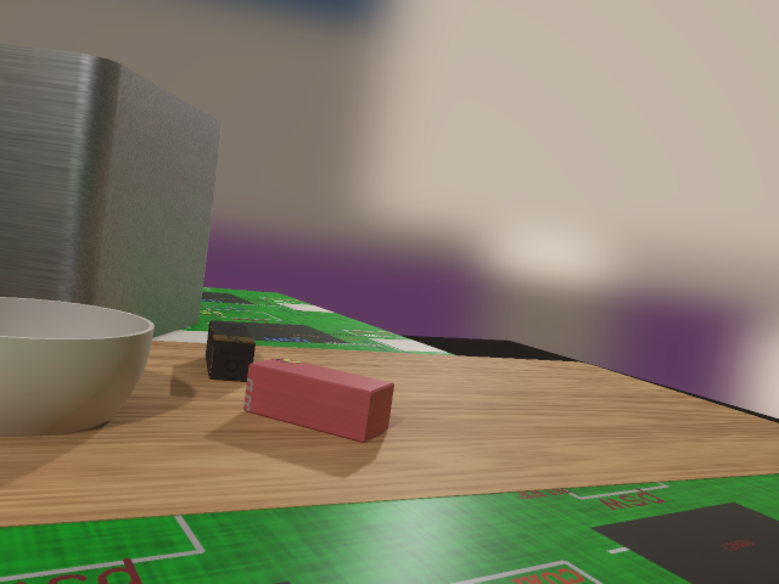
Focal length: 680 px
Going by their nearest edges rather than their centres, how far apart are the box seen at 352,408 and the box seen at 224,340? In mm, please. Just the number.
38
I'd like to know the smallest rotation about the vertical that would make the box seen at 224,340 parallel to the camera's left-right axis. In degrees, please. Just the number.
73
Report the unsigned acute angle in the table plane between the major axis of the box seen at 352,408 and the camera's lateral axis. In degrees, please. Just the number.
22
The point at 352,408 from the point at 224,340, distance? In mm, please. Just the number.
106
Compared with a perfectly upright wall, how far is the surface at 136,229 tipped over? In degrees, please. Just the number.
0
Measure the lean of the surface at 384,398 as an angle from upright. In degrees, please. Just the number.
0
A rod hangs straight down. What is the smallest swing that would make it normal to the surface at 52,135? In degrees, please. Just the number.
90
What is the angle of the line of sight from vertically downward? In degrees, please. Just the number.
86
